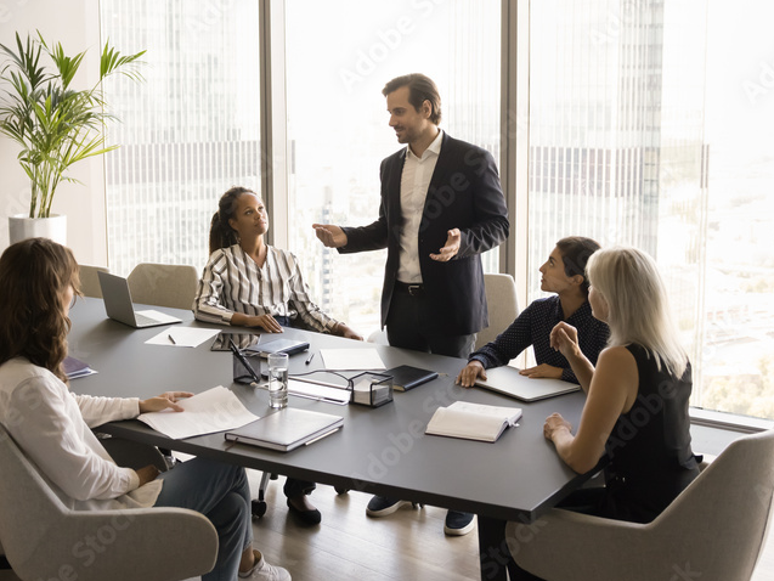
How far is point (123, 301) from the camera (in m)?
3.990
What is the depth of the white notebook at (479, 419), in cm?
263.3
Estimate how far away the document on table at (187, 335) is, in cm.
373.0
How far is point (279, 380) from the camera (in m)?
2.834
